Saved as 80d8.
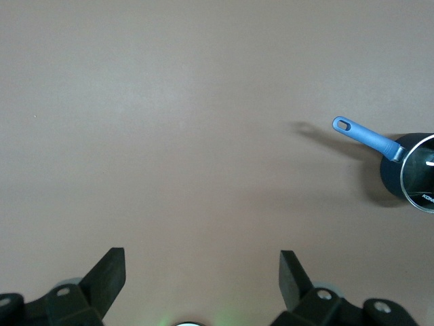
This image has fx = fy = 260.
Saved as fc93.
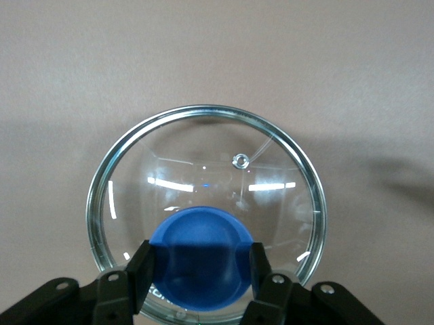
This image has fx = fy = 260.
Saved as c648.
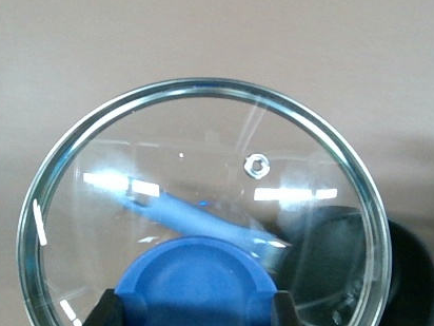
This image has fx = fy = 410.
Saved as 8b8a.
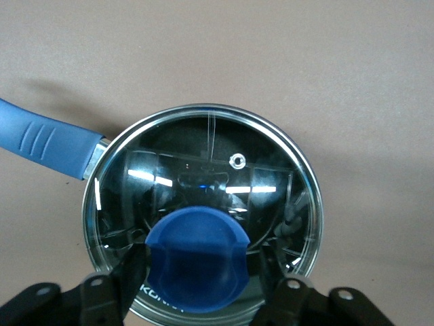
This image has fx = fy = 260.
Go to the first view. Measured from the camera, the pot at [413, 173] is 0.586 meters away.
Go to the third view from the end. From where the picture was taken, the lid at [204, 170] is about 0.221 meters away.
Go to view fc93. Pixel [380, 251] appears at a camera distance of 0.241 meters.
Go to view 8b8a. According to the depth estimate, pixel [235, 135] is 0.178 meters from the camera.
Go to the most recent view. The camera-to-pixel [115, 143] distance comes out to 0.176 meters.
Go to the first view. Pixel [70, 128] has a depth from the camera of 0.622 meters.
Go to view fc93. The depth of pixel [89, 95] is 0.216 meters.
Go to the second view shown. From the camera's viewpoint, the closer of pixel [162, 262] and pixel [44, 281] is pixel [162, 262].
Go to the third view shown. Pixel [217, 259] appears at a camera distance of 0.150 meters.
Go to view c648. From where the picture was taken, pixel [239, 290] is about 0.148 meters away.
